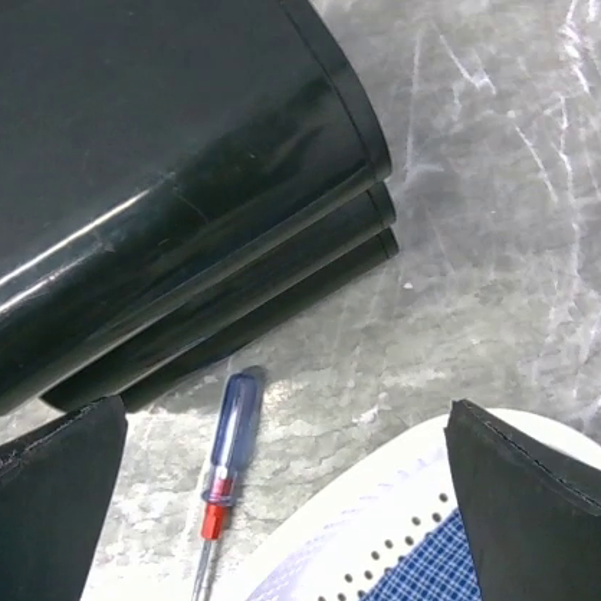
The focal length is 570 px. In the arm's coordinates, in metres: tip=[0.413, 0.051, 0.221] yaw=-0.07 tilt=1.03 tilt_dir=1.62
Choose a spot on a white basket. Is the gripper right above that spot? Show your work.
White basket: pixel (324, 560)
Spot straight below the gripper: (365, 418)
Error right in the picture ≈ -0.026 m
Error up in the picture ≈ -0.085 m
Picture right, in the arm's axes = (cos(yaw), sin(yaw)) = (cos(-0.07), sin(-0.07)) = (0.998, -0.070)
Picture up, in the arm's axes = (-sin(yaw), cos(yaw)) = (0.070, 0.998)
Move = error right × picture right + error up × picture up = -0.026 × (0.998, -0.070) + (-0.085) × (0.070, 0.998) = (-0.032, -0.083) m
Target = tip + move = (0.413, 0.051) + (-0.032, -0.083) = (0.381, -0.032) m
Length of the move = √((-0.032)² + (-0.083)²) = 0.089 m
Lined up (within 0.02 m)? 0.089 ≥ 0.02, so no
